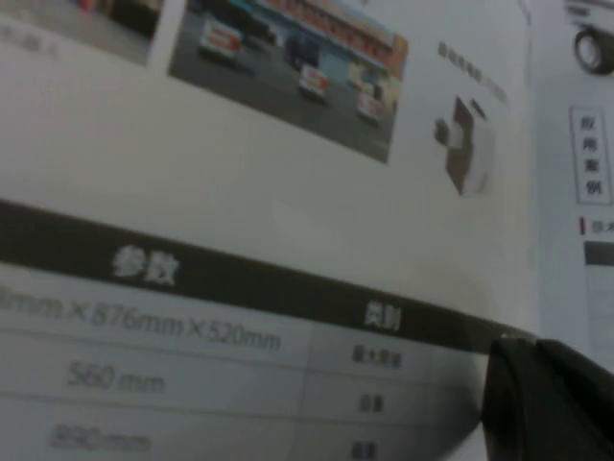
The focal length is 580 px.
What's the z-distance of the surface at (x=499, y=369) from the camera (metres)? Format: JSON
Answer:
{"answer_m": 0.104}
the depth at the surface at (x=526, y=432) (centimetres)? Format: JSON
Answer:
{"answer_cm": 7.8}
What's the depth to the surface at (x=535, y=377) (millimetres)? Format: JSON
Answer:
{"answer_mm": 93}
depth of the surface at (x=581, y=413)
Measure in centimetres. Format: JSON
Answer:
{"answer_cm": 8.3}
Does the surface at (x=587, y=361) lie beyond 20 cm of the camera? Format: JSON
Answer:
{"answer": false}
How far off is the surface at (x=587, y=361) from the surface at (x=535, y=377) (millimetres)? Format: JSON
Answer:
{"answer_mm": 14}
